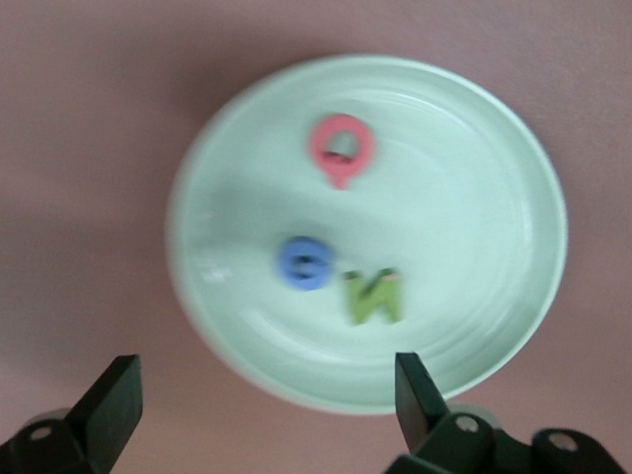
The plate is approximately 0.198 meters in width.
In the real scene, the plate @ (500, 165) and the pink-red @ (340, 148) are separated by 0.081 meters, point to point.
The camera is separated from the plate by 0.221 meters.
